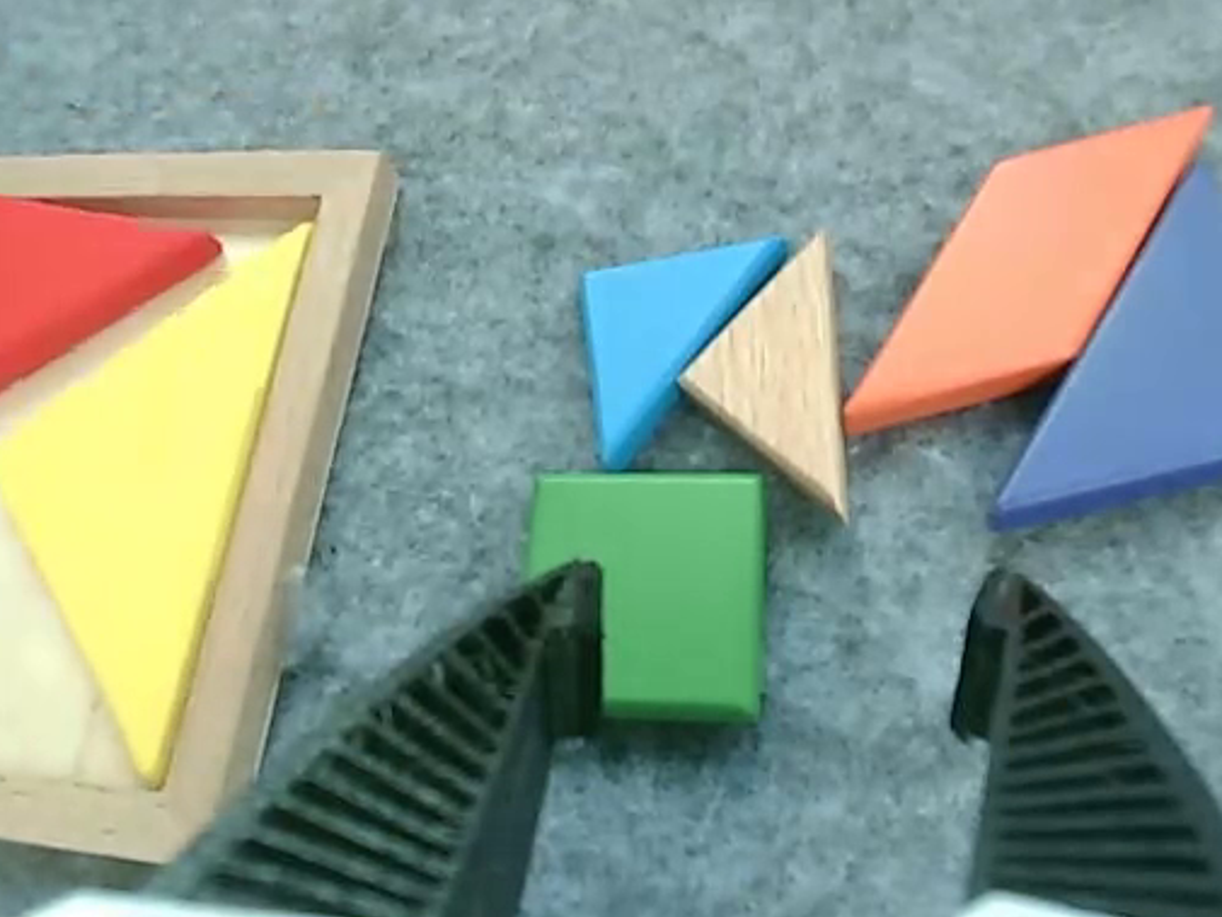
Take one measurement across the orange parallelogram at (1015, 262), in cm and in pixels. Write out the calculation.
Actual size ≈ 2.4 cm
Endpoints: (957, 226), (1100, 314)
Size in pixels = √((1100 − 957)² + (314 − 226)²) = 168 px
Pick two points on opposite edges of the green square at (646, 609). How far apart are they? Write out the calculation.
Actual size ≈ 3.4 cm
Endpoints: (646, 475), (646, 717)
Size in pixels = 717 − 475 = 242 px
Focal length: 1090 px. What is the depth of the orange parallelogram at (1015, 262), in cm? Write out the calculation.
Distance from the camera = focal length × actual size / size in pixels = 1090 × 2.4 / 168 = 15.6 cm
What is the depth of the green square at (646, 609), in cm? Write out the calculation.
Distance from the camera = focal length × actual size / size in pixels = 1090 × 3.4 / 242 = 15.3 cm
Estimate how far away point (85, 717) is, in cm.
16.6
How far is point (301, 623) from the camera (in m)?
0.17
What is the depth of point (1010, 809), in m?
0.09
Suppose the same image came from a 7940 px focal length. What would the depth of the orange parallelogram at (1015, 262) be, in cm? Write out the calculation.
Distance from the camera = focal length × actual size / size in pixels = 7940 × 2.4 / 168 = 113.4 cm
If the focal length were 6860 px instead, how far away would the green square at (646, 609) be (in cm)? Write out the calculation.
Distance from the camera = focal length × actual size / size in pixels = 6860 × 3.4 / 242 = 96.4 cm
